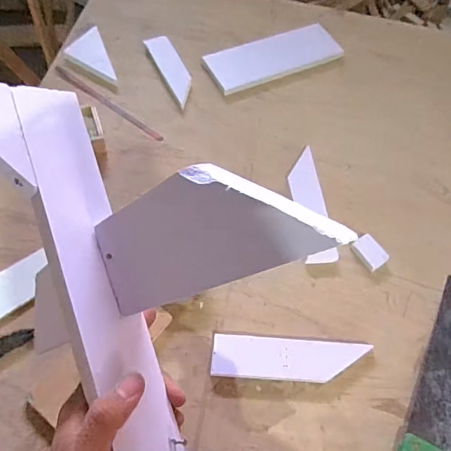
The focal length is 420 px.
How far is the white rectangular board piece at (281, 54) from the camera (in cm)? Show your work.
Edge pixels: (211, 76), (333, 37)
Physical span ≈ 30.3 cm
Span in the image = √((333 − 211)² + (76 − 37)²) = 128 px
Distance = focal length × physical span / span in the image = 420 × 30.3 / 128 = 99.4 cm
